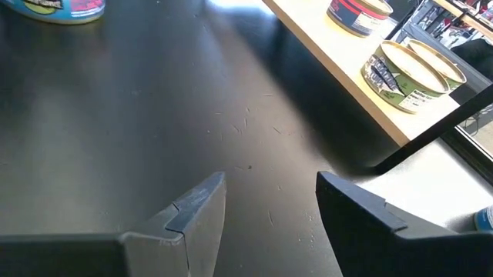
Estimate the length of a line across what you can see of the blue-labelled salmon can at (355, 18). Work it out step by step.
Actual size: about 7.3 cm
Opposite edges: (331, 18), (386, 18)
Size in pixels = 386 - 331 = 55 px
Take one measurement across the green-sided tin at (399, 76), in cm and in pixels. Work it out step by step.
Actual size: about 7.4 cm
Opposite edges: (372, 54), (430, 101)
Size in pixels = sqrt((430 - 372)^2 + (101 - 54)^2) = 75 px
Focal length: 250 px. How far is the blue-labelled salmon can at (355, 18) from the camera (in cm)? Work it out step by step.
Depth = focal length * actual size / size in pixels = 250 * 7.3 / 55 = 33.2 cm
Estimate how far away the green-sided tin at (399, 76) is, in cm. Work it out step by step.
Depth = focal length * actual size / size in pixels = 250 * 7.4 / 75 = 24.7 cm
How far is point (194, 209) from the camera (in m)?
0.07
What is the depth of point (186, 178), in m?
0.17
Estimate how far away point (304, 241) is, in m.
0.17
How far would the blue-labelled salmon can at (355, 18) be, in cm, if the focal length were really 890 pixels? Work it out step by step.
Depth = focal length * actual size / size in pixels = 890 * 7.3 / 55 = 118.1 cm
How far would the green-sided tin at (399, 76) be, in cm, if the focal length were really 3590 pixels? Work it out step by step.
Depth = focal length * actual size / size in pixels = 3590 * 7.4 / 75 = 354.2 cm
